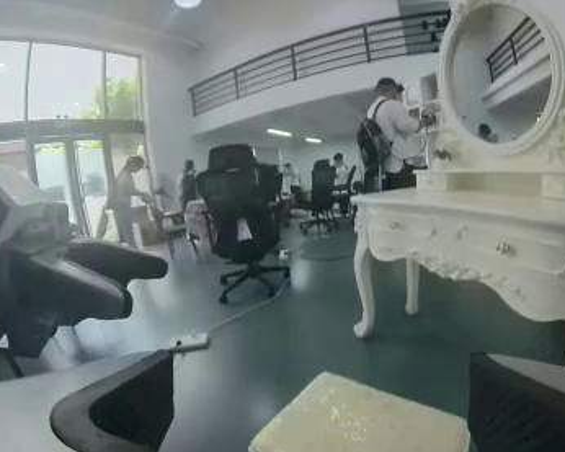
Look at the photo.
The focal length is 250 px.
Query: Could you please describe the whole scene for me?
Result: This is a bright, spacious indoor room with a dark, shiny floor, tall windows on the left and a railed balcony above. An ornate white dressing table with a mirror stands on the right, and black office chairs are placed around the room. Several people are standing or working in the background.
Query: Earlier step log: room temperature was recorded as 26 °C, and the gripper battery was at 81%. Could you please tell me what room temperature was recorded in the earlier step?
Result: The recorded room temperature was 26 °C.
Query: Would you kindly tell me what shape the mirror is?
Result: The mirror is oval.
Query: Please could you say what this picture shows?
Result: The picture shows a large indoor workspace with office chairs, a white vanity and several people in the background.
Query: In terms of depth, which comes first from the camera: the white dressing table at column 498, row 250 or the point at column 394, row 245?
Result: the white dressing table at column 498, row 250
